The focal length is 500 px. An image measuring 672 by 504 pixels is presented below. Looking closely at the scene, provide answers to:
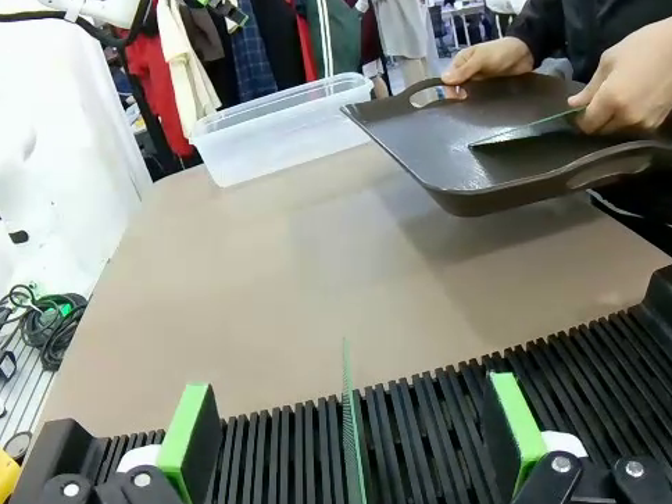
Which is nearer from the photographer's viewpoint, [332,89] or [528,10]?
[528,10]

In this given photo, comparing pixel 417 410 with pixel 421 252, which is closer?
pixel 417 410

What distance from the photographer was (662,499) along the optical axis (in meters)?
0.091

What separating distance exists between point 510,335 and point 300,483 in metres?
0.182

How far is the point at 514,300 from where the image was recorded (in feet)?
1.250

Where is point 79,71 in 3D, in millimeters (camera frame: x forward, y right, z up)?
(1822, -1073, 748)

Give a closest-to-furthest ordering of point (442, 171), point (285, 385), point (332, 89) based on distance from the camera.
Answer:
point (285, 385)
point (442, 171)
point (332, 89)

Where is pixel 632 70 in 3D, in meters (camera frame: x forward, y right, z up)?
(0.350, 0.247, 0.152)

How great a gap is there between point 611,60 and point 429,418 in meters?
0.336

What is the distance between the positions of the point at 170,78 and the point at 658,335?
209.2 centimetres

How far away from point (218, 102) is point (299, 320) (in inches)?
70.33

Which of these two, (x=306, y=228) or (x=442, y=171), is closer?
(x=442, y=171)

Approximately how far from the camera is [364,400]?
0.320 metres

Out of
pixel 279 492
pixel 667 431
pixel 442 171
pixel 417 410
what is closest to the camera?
pixel 667 431

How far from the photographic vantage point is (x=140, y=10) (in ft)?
2.632

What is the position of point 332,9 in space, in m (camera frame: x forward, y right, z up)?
(1.787, -0.017, 0.935)

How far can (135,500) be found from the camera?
0.340ft

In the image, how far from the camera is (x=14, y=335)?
0.862 m

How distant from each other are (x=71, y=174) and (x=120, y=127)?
18.59 inches

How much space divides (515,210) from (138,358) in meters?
0.414

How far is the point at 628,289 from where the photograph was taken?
0.350 m

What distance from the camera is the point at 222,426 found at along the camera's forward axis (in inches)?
12.76

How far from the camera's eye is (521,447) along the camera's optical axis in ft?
0.394
